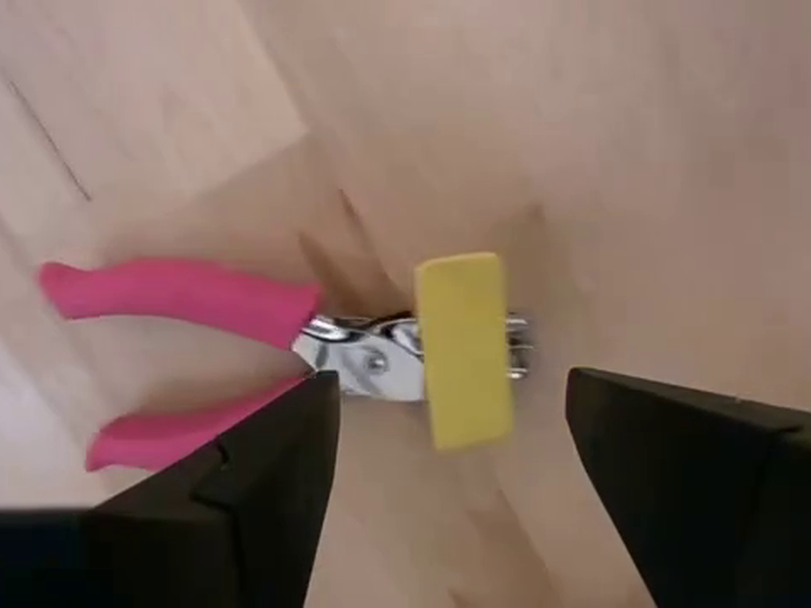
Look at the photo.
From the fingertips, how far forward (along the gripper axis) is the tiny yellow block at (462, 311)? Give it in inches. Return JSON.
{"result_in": 1.2}
